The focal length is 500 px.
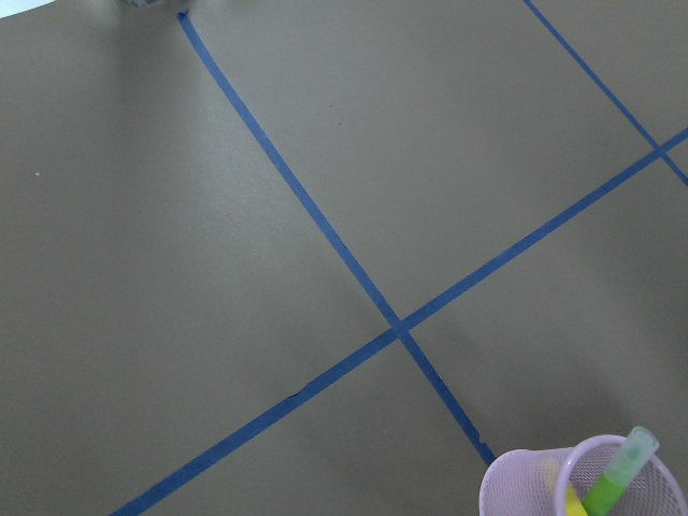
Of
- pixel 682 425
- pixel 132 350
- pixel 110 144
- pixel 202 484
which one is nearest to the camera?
pixel 202 484

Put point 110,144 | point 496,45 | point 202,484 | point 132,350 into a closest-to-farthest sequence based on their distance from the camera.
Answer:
point 202,484 < point 132,350 < point 110,144 < point 496,45

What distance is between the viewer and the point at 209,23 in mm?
471

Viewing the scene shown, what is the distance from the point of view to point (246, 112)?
0.443 metres

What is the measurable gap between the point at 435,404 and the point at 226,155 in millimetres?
265

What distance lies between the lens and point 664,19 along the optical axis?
2.179 ft

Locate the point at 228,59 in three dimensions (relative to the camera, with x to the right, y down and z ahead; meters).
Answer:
(-0.107, -0.185, 0.460)

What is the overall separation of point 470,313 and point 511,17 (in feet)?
1.244

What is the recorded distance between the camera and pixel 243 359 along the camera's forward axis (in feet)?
1.183

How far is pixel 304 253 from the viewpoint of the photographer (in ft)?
1.327

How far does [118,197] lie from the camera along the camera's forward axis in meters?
0.384

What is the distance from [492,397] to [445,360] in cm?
4.7

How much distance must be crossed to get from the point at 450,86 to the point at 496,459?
0.360 meters

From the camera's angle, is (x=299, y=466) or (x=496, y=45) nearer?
(x=299, y=466)

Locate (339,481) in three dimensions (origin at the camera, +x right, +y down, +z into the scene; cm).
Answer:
(-0.3, 15.3, 34.5)

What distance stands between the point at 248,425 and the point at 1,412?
0.154 m

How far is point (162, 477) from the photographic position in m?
0.320

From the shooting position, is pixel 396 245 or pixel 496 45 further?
pixel 496 45

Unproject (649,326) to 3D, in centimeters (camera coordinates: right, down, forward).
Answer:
(28.4, 6.1, 46.2)

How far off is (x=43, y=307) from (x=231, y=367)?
0.134 meters

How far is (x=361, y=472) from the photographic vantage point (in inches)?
13.81

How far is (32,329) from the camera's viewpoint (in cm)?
33.4
